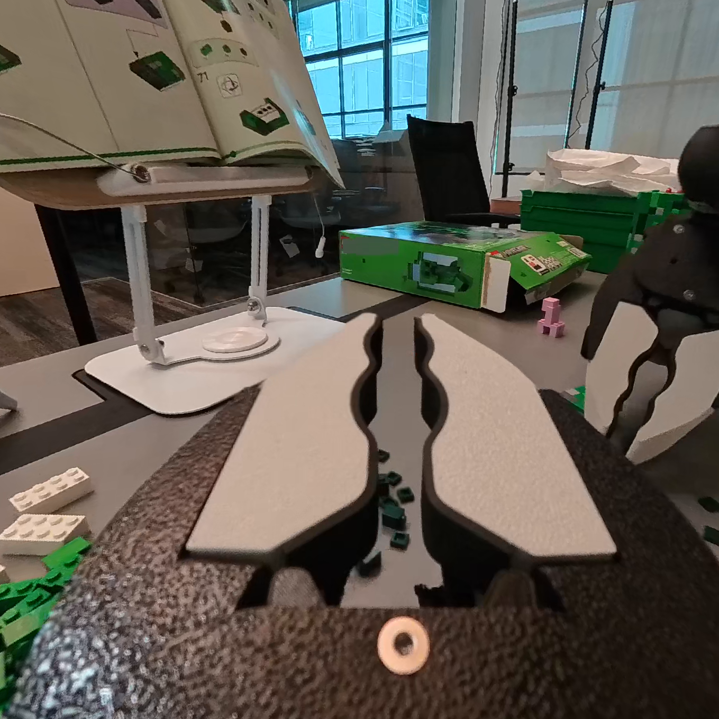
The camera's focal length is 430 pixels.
### camera-to-spot at pixel 162,119 minus camera-to-spot at pixel 591,439? Report lengths in centimeters.
22.0

### distance from camera to the spot at pixel 256,272? Report lengths in centimeters.
49.0

### What depth would a depth sensor at the camera report for the spot at pixel 386,156? Report lengths in centimeters.
422.9

### Is the spot at pixel 419,9 more remote from the camera than the spot at pixel 715,252?
Yes

### From the viewpoint of this shot, is the spot at pixel 463,166 under 210 centimeters away?
Yes

